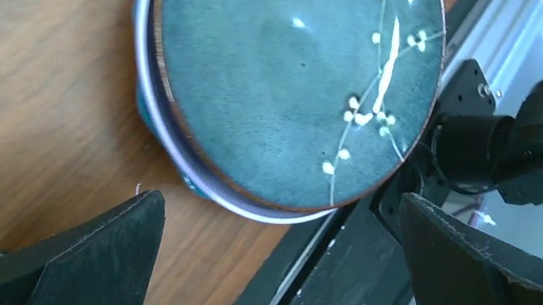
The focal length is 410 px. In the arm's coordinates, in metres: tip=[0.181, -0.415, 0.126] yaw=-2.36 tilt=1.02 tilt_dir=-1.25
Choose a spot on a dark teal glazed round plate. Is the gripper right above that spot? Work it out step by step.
Dark teal glazed round plate: at (300, 13)
Spot straight below the gripper: (200, 184)
Gap right in the image ≈ 0.065 m
Gap up in the image ≈ 0.101 m
Image right, in the arm's axes = (cos(yaw), sin(yaw)) = (cos(-2.36), sin(-2.36)) = (-0.710, -0.704)
Image up, in the arm's axes = (-sin(yaw), cos(yaw)) = (0.704, -0.710)
Move = gap right × image right + gap up × image up = 0.065 × (-0.710, -0.704) + 0.101 × (0.704, -0.710) = (0.025, -0.117) m
Target = tip + move = (0.181, -0.415) + (0.025, -0.117) = (0.206, -0.532) m
Distance to move = √(0.025² + (-0.117)²) = 0.120 m
Lined up (within 0.02 m)? 0.120 ≥ 0.02, so no
